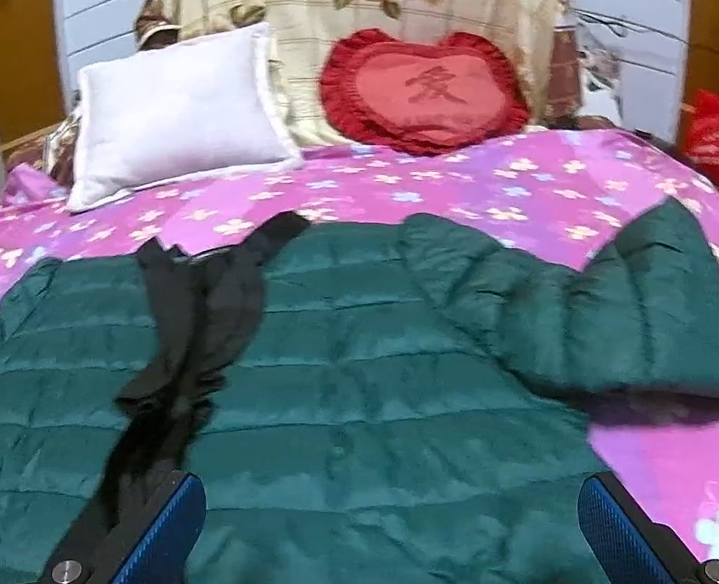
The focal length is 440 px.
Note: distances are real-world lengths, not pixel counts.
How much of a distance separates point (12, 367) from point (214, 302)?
6.53 inches

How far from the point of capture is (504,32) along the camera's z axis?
878 millimetres

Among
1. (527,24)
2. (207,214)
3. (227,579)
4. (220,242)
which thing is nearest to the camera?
(227,579)

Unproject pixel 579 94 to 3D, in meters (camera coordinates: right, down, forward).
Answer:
(0.488, -0.470, 0.858)

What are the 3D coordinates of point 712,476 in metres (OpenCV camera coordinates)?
(0.202, 0.098, 0.177)

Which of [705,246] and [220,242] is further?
[220,242]

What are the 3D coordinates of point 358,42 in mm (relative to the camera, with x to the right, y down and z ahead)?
(-9, -575, 904)

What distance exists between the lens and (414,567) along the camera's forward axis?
0.141 metres

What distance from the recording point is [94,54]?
972mm

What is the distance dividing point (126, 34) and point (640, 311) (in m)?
1.317

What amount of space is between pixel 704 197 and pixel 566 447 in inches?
23.73

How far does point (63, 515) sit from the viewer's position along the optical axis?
154 mm

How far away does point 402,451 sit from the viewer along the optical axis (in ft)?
0.634

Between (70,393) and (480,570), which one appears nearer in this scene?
(480,570)

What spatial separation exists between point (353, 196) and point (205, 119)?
1.196 feet

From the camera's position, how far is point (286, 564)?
0.468ft

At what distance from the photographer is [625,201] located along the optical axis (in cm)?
55.1

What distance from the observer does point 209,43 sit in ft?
2.546

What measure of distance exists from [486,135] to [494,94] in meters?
0.120

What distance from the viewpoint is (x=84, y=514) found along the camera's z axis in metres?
0.151

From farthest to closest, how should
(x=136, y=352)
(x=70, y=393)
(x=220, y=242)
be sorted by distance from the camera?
(x=220, y=242), (x=136, y=352), (x=70, y=393)

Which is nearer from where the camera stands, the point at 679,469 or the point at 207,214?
the point at 679,469

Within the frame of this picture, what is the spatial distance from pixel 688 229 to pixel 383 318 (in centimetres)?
22.5
